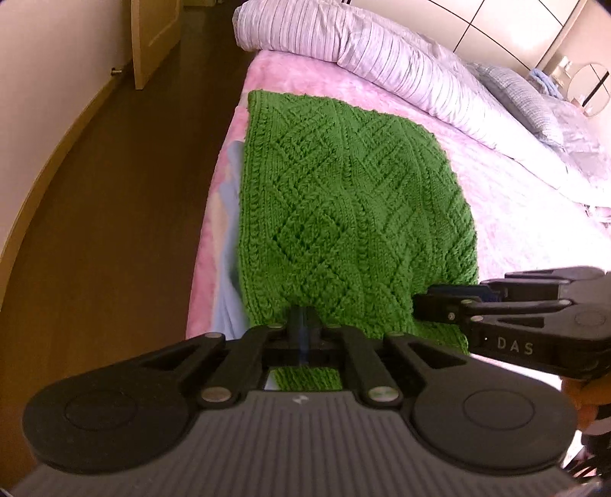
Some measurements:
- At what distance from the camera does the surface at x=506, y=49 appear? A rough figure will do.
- About 126 cm
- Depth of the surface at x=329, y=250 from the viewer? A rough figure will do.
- About 17 cm
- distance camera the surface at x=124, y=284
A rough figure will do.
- About 75 cm
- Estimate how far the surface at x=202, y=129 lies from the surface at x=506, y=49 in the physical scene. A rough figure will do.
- About 211 cm
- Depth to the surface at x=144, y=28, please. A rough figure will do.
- About 93 cm
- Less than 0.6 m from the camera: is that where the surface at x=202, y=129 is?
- No
